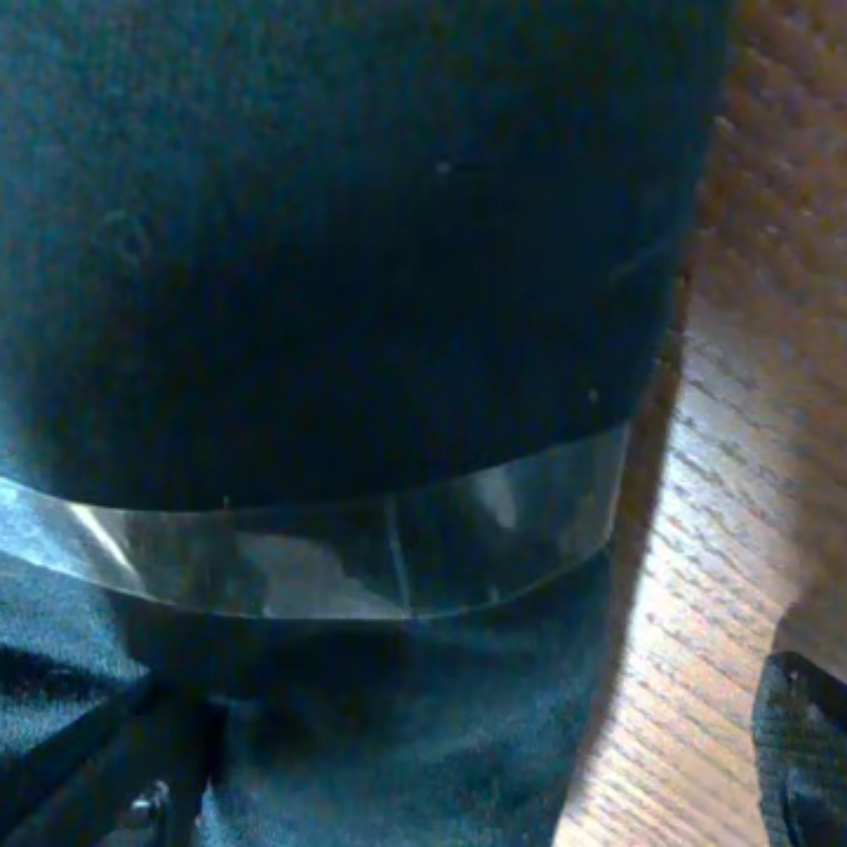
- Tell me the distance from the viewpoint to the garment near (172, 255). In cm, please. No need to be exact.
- Roughly 7 cm
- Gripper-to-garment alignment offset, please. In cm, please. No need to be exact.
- Left: 3 cm and up: 6 cm
